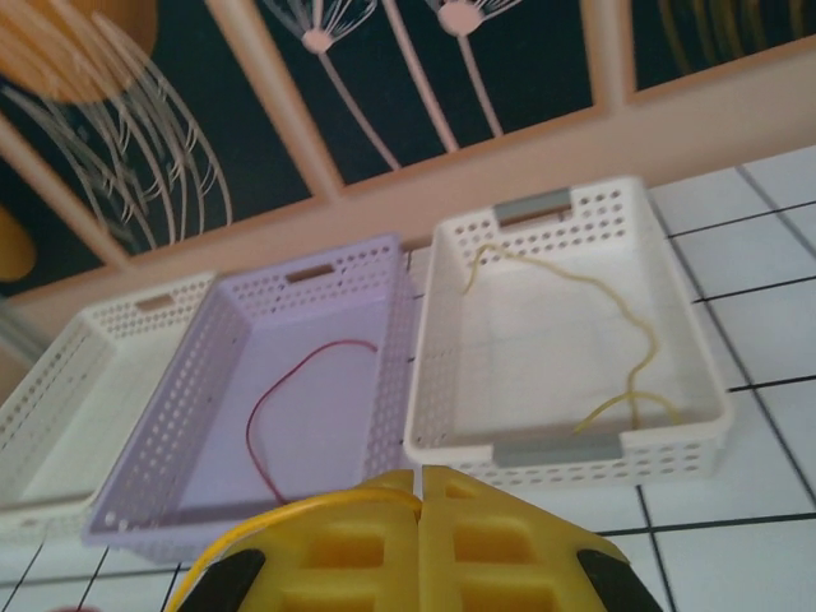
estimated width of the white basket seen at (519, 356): 21cm
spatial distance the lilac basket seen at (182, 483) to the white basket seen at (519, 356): 36cm
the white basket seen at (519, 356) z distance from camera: 48cm
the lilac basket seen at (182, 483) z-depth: 51cm
